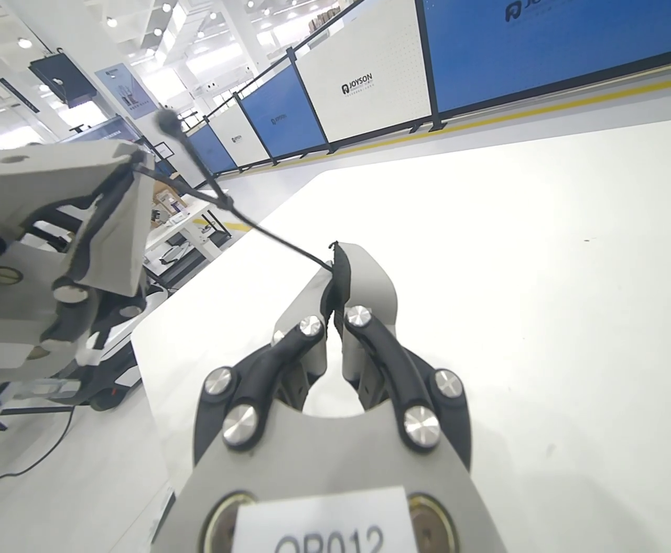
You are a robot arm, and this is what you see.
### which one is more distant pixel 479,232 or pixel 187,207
Pixel 187,207

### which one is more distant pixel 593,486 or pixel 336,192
Pixel 336,192

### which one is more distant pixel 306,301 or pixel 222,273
Pixel 222,273

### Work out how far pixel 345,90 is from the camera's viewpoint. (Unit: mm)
~2412 millimetres

